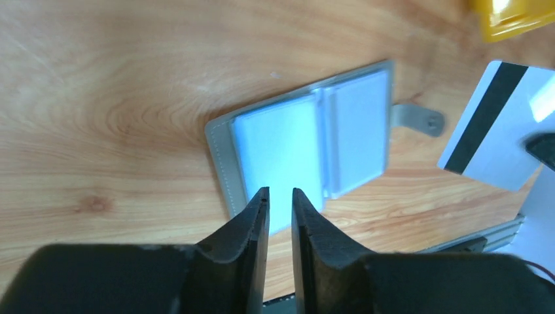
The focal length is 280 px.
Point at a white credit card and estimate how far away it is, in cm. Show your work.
Pixel: (507, 114)
Edge pixels: (481, 180), (531, 66)
Apparent size = sqrt((531 - 481)^2 + (180 - 66)^2) = 124 px
Actual size: about 7.9 cm
Depth = focal length * actual size / apparent size = 280 * 7.9 / 124 = 17.8 cm
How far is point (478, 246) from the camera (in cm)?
49.6
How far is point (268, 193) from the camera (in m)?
0.13
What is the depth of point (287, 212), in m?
0.21
